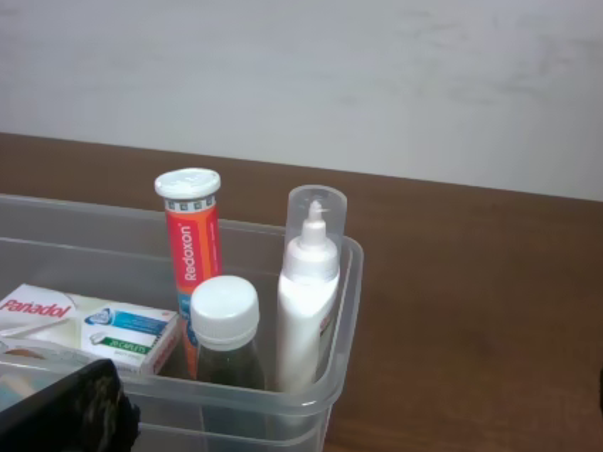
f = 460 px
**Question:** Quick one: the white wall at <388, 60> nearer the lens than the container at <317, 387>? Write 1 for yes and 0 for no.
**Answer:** 0

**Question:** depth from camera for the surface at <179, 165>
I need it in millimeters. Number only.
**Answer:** 637

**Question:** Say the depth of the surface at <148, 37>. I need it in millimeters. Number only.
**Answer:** 608

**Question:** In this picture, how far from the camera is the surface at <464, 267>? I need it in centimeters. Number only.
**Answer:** 43.6

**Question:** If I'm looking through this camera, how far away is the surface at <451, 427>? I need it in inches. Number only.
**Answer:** 11.2

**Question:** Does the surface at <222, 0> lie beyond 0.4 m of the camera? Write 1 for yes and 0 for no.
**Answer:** 1

